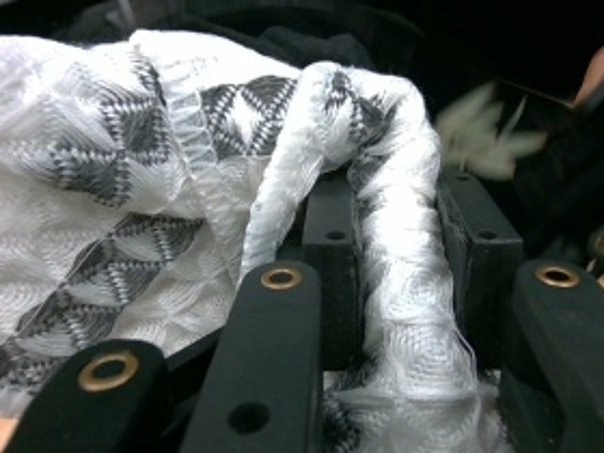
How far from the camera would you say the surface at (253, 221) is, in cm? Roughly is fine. Looks like 10 cm.
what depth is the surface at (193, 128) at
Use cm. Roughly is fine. The camera is 10 cm from the surface at (193, 128).
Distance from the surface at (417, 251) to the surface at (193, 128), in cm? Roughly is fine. About 5 cm.
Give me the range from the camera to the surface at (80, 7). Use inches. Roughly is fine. 83 in.
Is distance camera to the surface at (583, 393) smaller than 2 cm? no
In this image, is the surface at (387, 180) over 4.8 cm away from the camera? yes
